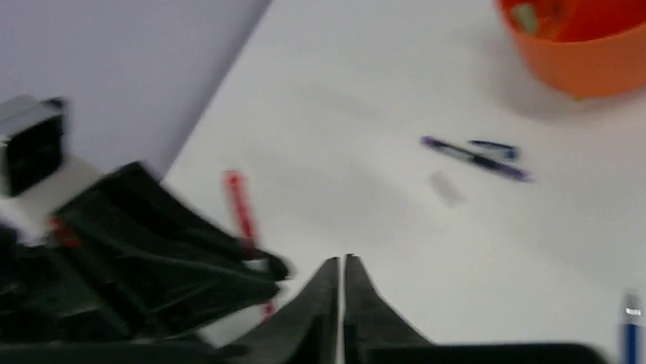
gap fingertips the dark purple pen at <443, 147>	311 mm.
